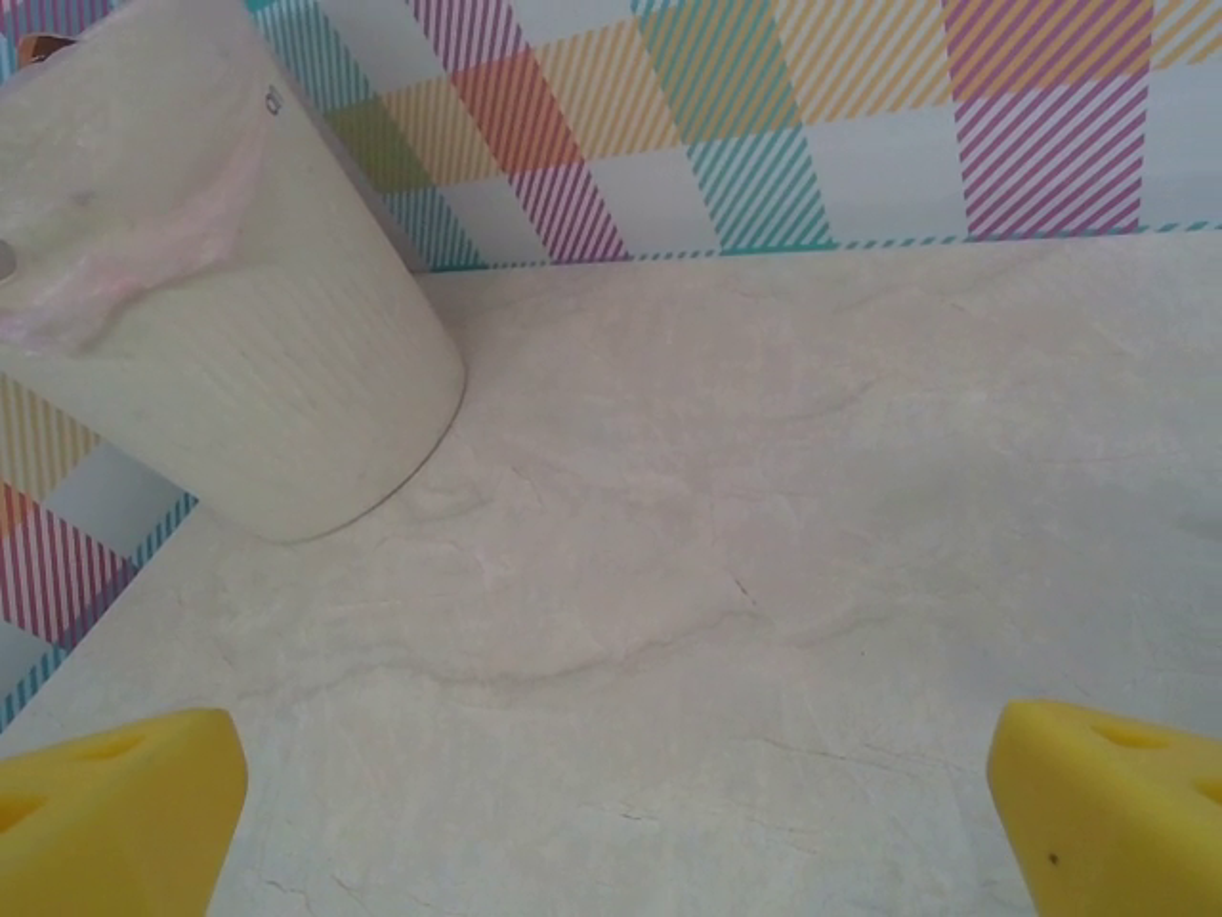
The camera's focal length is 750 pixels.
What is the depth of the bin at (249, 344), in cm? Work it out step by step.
Real size ≈ 30.6 cm
Edges: (45, 63), (335, 528)
Apparent size = √((335 - 45)² + (528 - 63)²) = 548 px
Depth = focal length · real size / apparent size = 750 · 30.6 / 548 = 41.9 cm
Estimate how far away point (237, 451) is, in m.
0.469
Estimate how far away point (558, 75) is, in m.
0.518
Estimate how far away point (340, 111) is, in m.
0.653
